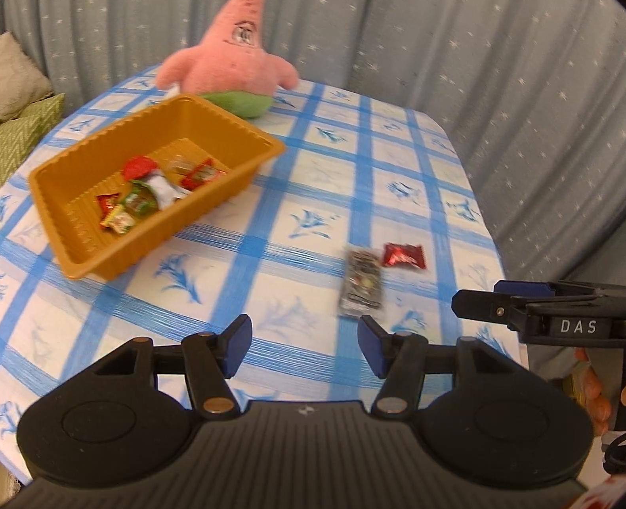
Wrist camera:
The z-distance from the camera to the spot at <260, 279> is 293 mm.
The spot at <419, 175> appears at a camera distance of 469 mm.
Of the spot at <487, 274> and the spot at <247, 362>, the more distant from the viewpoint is the spot at <487, 274>.
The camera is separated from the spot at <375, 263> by 306 mm.
